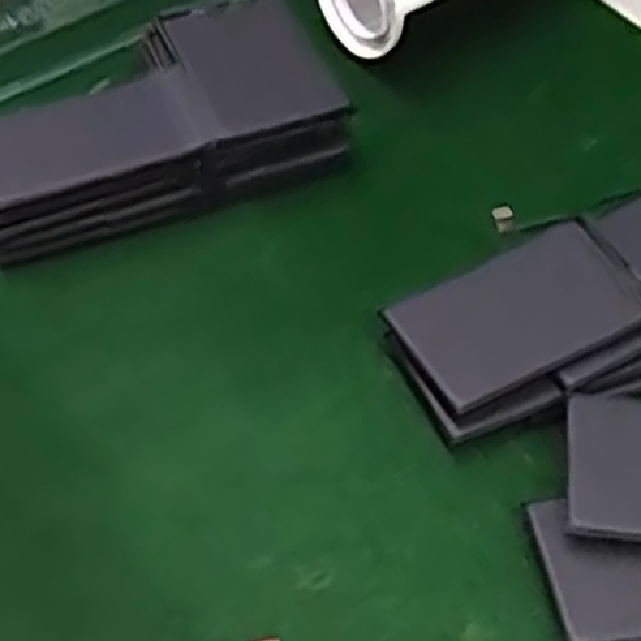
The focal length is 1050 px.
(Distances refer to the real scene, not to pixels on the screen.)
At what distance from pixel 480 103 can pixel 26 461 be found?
163 millimetres

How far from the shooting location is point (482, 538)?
22.2 cm

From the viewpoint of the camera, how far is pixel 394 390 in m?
0.25

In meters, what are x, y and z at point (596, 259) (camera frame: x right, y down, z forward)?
(0.064, -0.013, 0.249)

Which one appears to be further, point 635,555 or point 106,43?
point 106,43

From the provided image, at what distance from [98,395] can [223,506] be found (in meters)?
0.04

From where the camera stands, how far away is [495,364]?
0.23 meters

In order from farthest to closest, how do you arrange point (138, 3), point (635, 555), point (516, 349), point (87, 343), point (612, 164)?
point (138, 3) → point (612, 164) → point (87, 343) → point (516, 349) → point (635, 555)

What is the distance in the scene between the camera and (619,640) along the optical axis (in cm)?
20.1

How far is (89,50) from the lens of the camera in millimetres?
331

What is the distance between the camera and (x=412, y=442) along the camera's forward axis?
237mm

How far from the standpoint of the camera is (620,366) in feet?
0.79

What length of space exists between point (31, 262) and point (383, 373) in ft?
0.32

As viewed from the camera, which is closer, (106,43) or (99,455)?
(99,455)

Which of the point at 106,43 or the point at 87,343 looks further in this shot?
the point at 106,43

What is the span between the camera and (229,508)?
0.758 feet

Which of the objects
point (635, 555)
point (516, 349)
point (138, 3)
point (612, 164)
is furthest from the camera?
point (138, 3)

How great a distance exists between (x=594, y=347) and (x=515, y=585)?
0.188 feet

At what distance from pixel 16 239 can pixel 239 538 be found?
102mm

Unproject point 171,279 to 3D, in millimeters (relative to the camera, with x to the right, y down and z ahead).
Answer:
(-38, -10, 269)

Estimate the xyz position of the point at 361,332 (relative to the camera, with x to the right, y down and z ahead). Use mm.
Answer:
(10, 3, 258)

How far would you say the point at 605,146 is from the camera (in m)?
0.30

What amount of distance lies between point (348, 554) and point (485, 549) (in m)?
0.03
